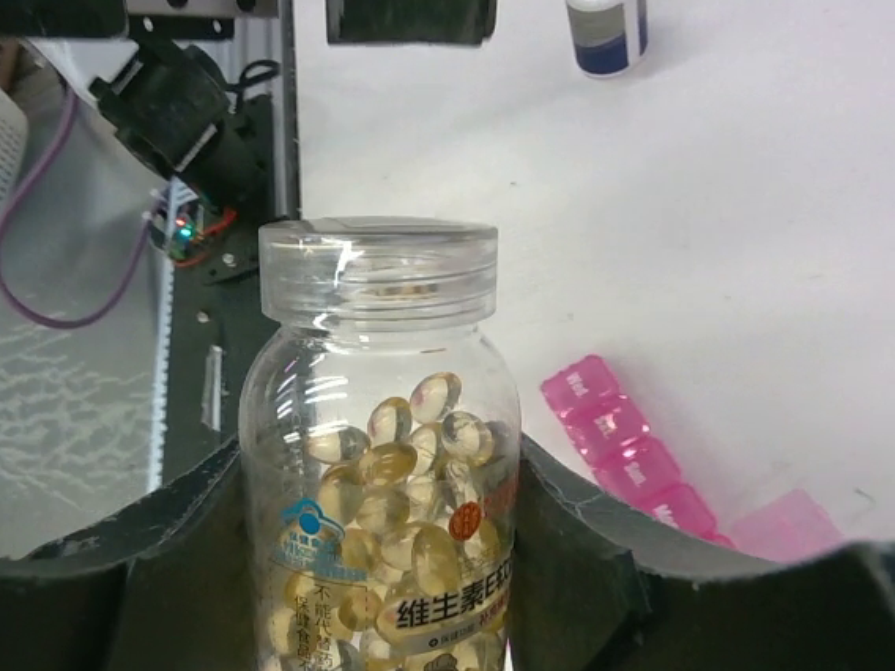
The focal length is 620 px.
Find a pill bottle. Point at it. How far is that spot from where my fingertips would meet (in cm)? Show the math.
Where the fingertips would meet: pixel (383, 430), depth ≈ 14.9 cm
Pill bottle: pixel (609, 27), depth ≈ 40.7 cm
Ahead = object depth − fingertip depth = 40.7 − 14.9 = 25.8 cm
Right of the fingertips ≈ 14.7 cm
Down from the fingertips ≈ -23.9 cm
Straight-line distance = √(ahead² + right² + down²) = √(25.8² + 14.7² + (-23.9)²) = 38.1 cm
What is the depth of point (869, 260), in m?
0.336
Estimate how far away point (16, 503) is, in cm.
51.9
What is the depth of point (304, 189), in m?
0.528
